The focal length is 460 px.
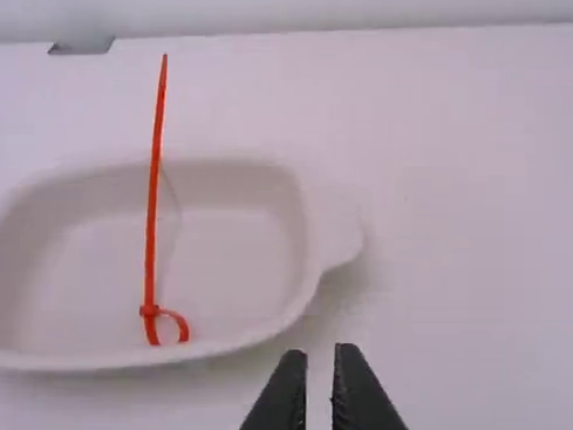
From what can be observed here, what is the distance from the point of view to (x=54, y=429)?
0.774 ft

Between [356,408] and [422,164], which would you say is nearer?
[356,408]

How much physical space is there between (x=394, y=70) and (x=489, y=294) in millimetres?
256

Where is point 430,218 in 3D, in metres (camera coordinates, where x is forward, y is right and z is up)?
(0.308, 0.099, -0.002)

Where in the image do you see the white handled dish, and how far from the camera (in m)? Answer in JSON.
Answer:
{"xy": [331, 245], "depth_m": 0.250}

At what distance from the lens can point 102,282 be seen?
0.29 meters

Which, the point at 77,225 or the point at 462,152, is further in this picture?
the point at 462,152

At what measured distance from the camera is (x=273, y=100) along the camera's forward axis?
418mm

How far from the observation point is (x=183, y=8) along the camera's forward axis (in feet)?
1.67

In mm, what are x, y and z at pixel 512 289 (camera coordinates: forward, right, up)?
(266, 135, -45)

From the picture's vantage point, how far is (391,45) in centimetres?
47.3

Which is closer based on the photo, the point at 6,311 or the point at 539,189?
the point at 6,311

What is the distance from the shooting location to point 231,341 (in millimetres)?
217

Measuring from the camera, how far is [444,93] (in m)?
0.41

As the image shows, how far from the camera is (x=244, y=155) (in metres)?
0.31

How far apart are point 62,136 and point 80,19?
0.663ft

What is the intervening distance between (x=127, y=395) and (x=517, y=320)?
21.6 centimetres

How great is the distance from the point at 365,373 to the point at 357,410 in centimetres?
1.2
